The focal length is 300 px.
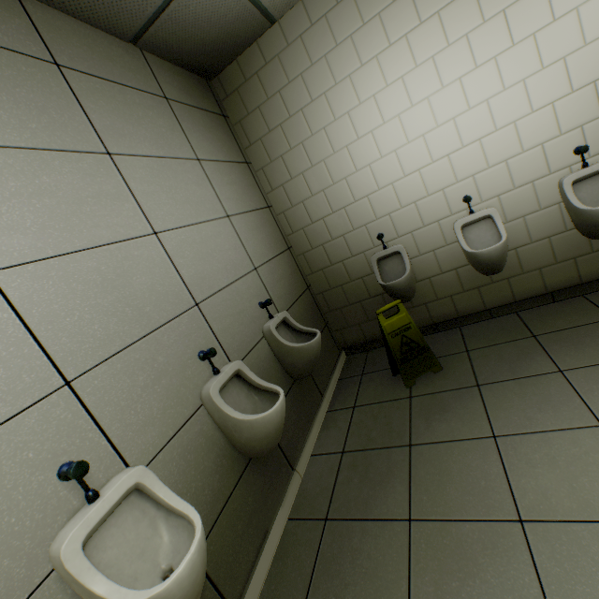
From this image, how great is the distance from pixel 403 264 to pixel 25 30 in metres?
3.03

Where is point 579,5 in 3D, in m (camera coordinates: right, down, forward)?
(1.92, -2.02, 2.05)

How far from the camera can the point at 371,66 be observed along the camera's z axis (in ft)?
8.39

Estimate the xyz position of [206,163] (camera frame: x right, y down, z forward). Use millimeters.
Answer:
(-771, -1127, 2479)

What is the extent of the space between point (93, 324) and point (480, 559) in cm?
197

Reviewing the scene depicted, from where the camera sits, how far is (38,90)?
4.79 feet

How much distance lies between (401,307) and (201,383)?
1720 millimetres

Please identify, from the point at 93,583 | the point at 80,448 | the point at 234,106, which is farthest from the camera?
the point at 234,106

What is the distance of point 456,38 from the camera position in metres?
2.32

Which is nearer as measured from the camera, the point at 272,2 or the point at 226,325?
the point at 226,325

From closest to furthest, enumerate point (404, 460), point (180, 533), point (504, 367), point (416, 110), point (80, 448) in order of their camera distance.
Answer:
point (80, 448) < point (180, 533) < point (404, 460) < point (504, 367) < point (416, 110)

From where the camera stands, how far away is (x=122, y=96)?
6.29 ft

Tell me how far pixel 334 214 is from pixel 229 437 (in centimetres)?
230

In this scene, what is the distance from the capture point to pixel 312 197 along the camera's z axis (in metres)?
3.12

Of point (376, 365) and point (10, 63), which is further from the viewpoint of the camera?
point (376, 365)

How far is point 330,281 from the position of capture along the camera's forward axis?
3387 millimetres

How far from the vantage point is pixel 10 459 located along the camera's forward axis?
0.98 m

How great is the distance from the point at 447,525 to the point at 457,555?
5.3 inches

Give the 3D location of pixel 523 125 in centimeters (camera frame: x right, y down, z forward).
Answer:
(178, -138, 237)

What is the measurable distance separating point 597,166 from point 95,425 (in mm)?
3570

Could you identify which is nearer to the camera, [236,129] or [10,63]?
[10,63]

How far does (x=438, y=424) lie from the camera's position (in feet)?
6.76

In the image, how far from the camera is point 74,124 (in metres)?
1.56
